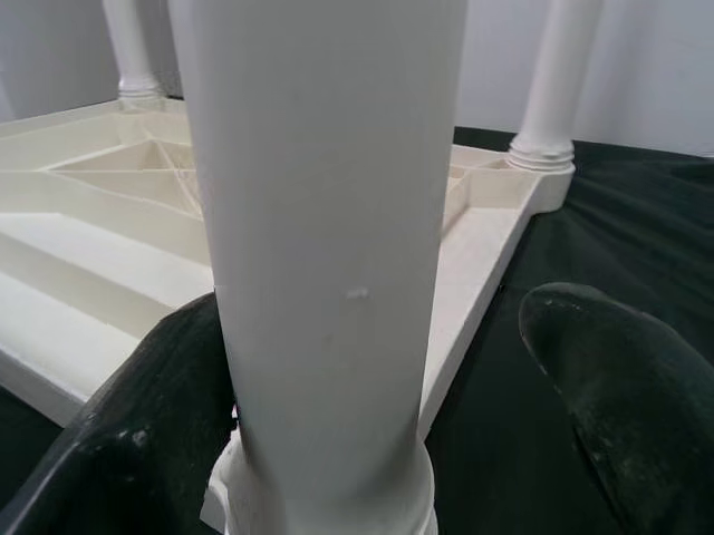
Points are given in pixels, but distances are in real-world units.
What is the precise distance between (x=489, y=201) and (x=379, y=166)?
0.950 feet

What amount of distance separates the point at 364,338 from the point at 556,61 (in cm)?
31.1

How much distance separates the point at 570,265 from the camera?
0.264 metres

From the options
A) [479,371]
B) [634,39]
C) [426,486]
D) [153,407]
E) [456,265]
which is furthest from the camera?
[634,39]

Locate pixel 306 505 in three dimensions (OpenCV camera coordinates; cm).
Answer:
(-0.9, 4.2, 7.7)

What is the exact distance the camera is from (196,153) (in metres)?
0.061

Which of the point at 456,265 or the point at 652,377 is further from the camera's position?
the point at 456,265

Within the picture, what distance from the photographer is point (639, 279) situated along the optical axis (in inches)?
10.12

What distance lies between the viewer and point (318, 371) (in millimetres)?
65

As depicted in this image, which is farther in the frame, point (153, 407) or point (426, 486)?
point (426, 486)

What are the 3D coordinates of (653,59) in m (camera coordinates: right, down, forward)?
(0.275, -0.190, 0.412)

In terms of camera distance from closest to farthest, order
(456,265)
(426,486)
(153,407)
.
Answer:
(153,407)
(426,486)
(456,265)

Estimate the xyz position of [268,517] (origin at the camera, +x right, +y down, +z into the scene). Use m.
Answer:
(-0.016, 0.045, 0.079)

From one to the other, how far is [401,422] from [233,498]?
0.121 feet

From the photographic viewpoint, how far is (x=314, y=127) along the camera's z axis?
2.10 inches

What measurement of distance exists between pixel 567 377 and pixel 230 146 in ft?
0.224

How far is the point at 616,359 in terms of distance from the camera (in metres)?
0.069

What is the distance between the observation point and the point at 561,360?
8.1cm

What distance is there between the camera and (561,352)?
3.21 inches

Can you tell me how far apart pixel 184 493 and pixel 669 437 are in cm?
6.6

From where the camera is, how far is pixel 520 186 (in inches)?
12.59

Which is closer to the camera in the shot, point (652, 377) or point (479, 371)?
point (652, 377)

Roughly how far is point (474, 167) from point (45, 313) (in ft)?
0.919
